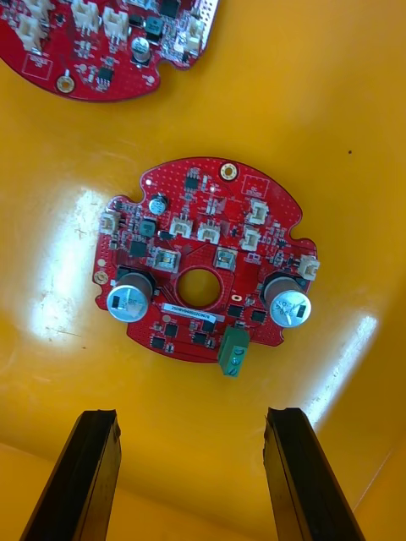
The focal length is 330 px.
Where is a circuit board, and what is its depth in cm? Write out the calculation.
Pixel: (241, 226)
Opposite edges: (156, 351), (248, 166)
Apparent size = √((248 − 156)² + (351 − 166)²) = 207 px
Actual size ≈ 9.1 cm
Distance = focal length × actual size ÷ apparent size = 330 × 9.1 ÷ 207 = 14.5 cm
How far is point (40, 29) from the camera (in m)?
0.12
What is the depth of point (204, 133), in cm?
14.0
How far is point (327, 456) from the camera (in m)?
0.17
